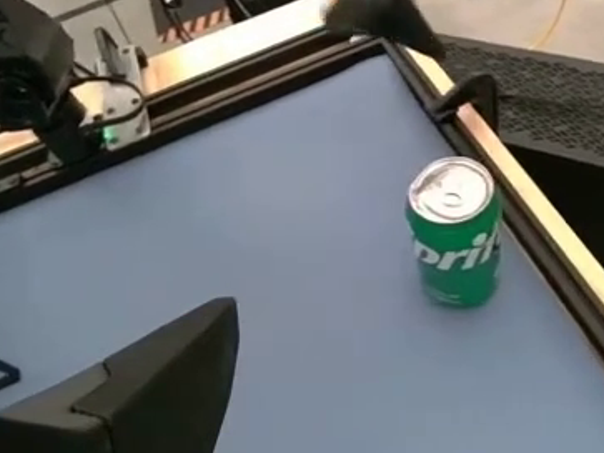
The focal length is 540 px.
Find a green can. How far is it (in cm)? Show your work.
Position in the image: (455, 205)
Endpoints: (414, 242), (500, 223)
Span in pixels = sqrt((500 - 414)^2 + (242 - 223)^2) = 88 px
Real span ≈ 5.8 cm
Distance from the camera = focal length * real span / span in pixels = 540 * 5.8 / 88 = 35.6 cm
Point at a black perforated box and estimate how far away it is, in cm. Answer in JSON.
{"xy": [603, 124], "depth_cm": 88.1}
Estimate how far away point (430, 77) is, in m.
0.58
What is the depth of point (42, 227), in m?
0.57
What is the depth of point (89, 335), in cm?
48.1
